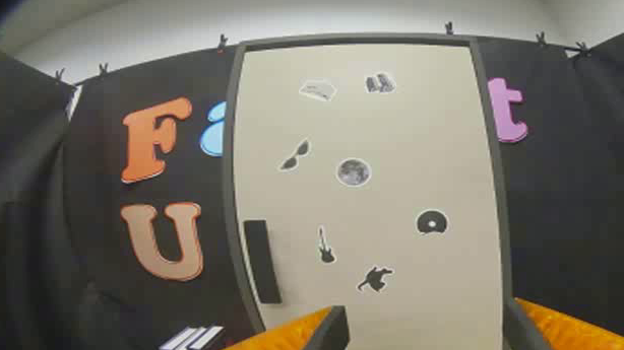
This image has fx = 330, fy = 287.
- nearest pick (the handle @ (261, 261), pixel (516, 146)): The handle @ (261, 261).
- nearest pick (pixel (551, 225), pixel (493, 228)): Pixel (493, 228).
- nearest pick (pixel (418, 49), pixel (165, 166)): Pixel (418, 49).
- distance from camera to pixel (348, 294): 43 centimeters.
